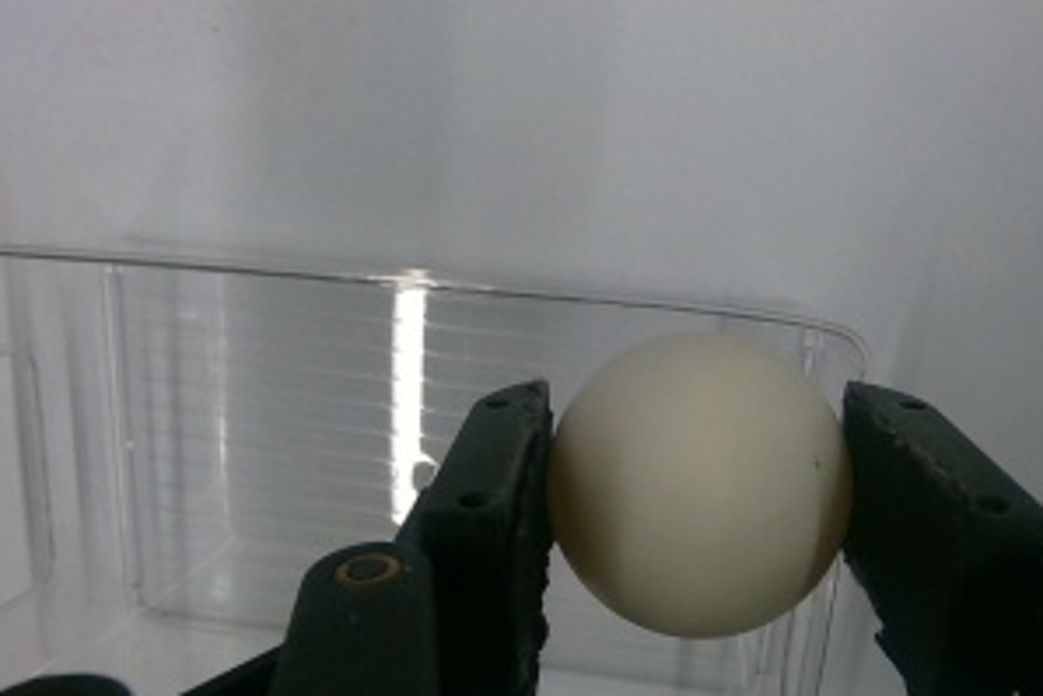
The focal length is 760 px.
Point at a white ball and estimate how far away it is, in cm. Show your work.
Position in the image: (698, 470)
Endpoints: (551, 484), (848, 484)
Size in the image = 848 - 551 = 297 px
True size ≈ 3.3 cm
Depth = focal length × true size / size in the image = 760 × 3.3 / 297 = 8.4 cm
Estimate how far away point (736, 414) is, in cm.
8.3
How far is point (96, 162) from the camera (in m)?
0.272
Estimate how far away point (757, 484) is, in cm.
8.0
